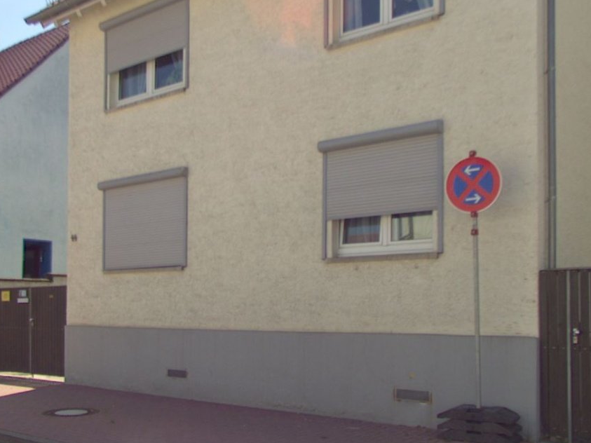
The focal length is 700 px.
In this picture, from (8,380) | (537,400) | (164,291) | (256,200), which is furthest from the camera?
(8,380)

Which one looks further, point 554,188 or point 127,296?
point 127,296

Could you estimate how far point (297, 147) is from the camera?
9639 millimetres

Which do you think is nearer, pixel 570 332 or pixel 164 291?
pixel 570 332

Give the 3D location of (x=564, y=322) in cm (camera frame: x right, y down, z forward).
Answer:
(273, 102, 746)

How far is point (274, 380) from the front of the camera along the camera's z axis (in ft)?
30.7

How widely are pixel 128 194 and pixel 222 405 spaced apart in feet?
12.7

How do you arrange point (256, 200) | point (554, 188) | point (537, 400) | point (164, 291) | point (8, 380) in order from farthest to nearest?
1. point (8, 380)
2. point (164, 291)
3. point (256, 200)
4. point (554, 188)
5. point (537, 400)

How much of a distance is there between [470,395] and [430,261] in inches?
60.8

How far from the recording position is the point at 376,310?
8.68 meters

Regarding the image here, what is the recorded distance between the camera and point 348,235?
941 cm

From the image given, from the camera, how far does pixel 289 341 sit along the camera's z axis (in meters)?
9.32

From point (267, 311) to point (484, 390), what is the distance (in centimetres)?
312

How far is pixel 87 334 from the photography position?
11.8 m

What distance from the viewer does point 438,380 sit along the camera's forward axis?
805 centimetres

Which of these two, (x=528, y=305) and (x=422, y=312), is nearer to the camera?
(x=528, y=305)

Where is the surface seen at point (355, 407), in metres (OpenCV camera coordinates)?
(0.74, 2.24, 8.62)

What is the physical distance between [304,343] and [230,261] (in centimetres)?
175

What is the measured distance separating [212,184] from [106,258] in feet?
8.53

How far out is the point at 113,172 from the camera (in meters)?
11.8

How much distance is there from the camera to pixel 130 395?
10.8 m

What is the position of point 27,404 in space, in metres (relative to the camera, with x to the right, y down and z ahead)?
(-3.97, 2.63, 9.82)

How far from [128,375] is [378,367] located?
4.58m
